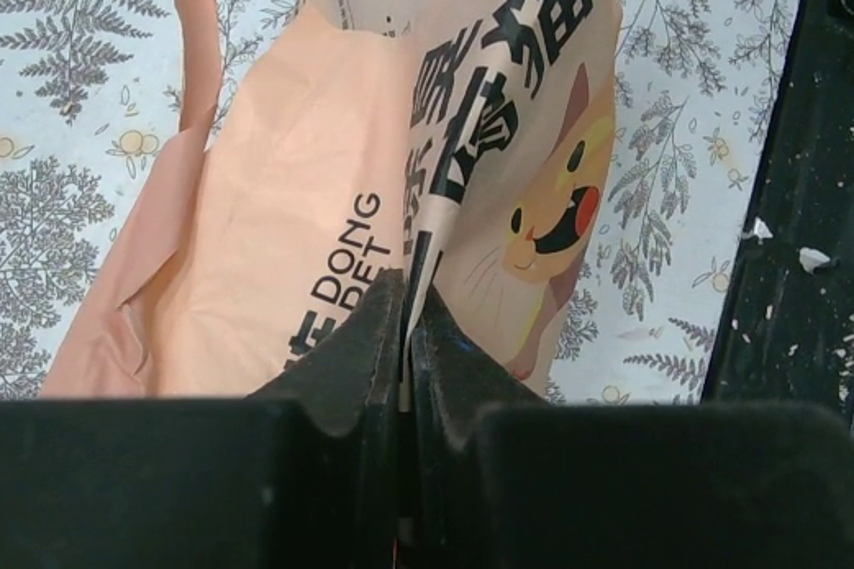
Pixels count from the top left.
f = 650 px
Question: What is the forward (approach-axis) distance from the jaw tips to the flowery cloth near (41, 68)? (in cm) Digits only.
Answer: 14.6

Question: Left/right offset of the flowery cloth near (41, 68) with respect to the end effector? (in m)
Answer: 0.163 to the left

